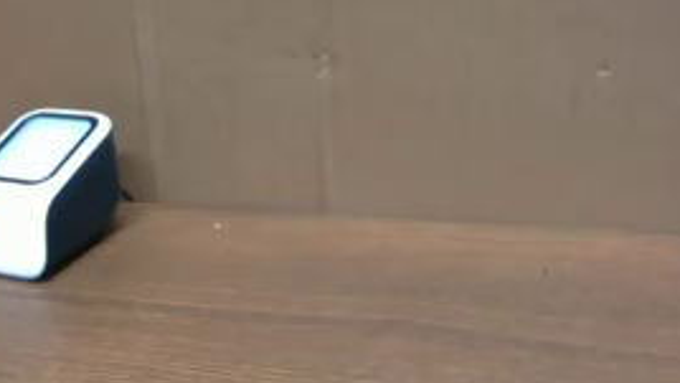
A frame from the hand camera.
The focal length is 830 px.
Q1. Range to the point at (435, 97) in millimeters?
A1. In this image, the depth of the point at (435, 97) is roughly 611 millimeters.

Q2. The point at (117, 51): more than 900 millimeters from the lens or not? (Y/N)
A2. N

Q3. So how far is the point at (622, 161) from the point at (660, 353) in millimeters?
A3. Measured point to point, the point at (622, 161) and the point at (660, 353) are 176 millimeters apart.

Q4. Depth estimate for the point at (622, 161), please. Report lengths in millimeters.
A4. Looking through the camera, the point at (622, 161) is about 600 millimeters away.

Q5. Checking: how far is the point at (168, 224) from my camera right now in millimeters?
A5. Seen from the camera, the point at (168, 224) lies at a depth of 642 millimeters.

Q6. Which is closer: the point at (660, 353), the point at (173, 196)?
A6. Of the point at (660, 353) and the point at (173, 196), nearest the camera position is the point at (660, 353).

